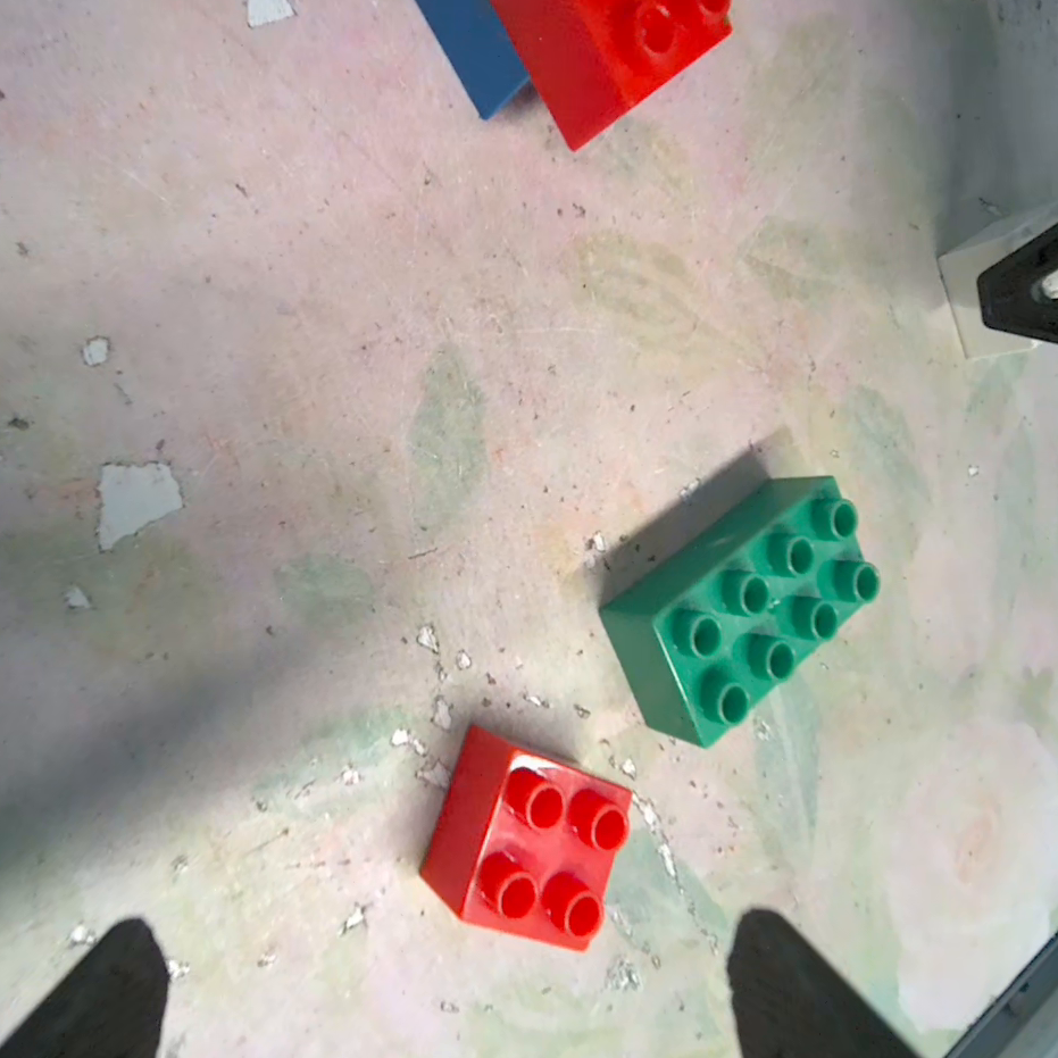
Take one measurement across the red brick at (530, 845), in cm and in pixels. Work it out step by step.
True size: about 3.6 cm
Edges: (440, 814), (611, 873)
Size in pixels = sqrt((611 - 440)^2 + (873 - 814)^2) = 181 px
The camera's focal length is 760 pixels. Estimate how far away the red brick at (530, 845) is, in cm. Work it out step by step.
Depth = focal length * true size / size in pixels = 760 * 3.6 / 181 = 15.1 cm
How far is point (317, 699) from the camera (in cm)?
14.8
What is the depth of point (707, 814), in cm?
18.8
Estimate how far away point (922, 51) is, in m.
0.223
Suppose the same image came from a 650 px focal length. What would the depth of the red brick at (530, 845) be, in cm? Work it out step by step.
Depth = focal length * true size / size in pixels = 650 * 3.6 / 181 = 12.9 cm
